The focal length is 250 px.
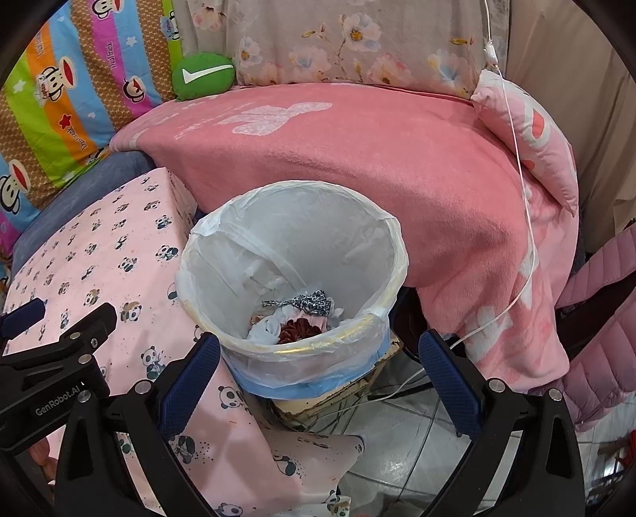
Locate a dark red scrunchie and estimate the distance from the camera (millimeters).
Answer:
(296,331), 386 millimeters

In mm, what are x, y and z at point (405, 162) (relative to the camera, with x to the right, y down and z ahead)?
(126, -155, 326)

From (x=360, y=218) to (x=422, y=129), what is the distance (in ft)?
0.925

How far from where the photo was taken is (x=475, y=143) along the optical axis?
0.386m

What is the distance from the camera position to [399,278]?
8.53 inches

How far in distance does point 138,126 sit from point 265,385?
45.83 inches

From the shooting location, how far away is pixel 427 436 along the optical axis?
687mm

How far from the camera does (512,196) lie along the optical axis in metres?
0.286

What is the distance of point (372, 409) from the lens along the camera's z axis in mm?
769

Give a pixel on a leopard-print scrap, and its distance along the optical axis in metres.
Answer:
[307,303], 0.433 metres

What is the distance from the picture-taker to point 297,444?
19.9 cm

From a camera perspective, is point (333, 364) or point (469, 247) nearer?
point (333, 364)

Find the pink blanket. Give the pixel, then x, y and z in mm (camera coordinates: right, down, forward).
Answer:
[358,160], at (56, -157, 334)

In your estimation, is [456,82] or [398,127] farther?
[456,82]

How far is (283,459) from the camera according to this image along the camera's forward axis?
5.86 inches

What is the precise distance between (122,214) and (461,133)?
71.2 cm

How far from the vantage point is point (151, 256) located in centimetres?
27.1

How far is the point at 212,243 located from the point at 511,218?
1.298 feet

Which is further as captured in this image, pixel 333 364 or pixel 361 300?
pixel 361 300

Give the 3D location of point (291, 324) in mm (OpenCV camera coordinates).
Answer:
(-47, 93, 397)

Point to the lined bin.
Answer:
[292, 274]
